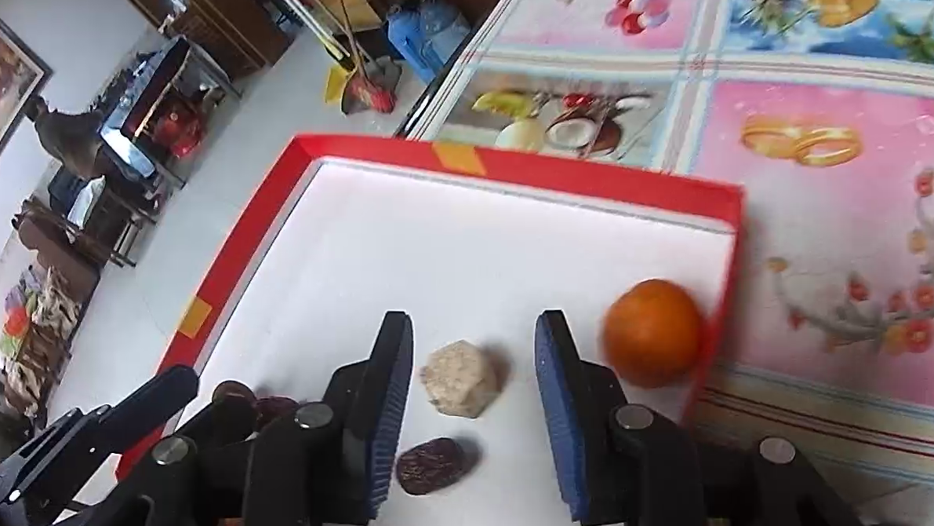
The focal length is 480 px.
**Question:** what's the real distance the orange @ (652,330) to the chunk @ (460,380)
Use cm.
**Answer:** 6.8 cm.

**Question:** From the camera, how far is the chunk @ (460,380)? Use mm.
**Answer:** 158 mm.

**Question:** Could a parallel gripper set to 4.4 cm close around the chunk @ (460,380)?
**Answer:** Yes.

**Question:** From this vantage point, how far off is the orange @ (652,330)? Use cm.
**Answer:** 12.5 cm.

